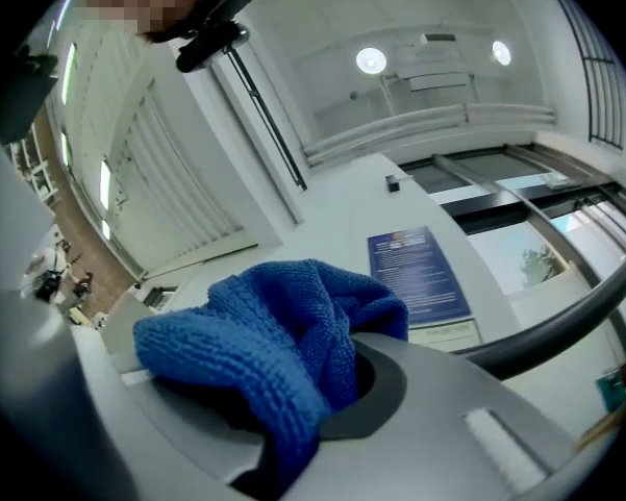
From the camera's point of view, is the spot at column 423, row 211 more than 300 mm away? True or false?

true

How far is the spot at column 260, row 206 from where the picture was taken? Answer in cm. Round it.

102 cm

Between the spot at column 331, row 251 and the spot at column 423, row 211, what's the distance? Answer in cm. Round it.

54 cm

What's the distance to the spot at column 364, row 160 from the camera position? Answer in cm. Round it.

215 cm

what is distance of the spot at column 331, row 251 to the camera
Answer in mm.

825 mm

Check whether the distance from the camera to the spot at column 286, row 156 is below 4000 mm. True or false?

true

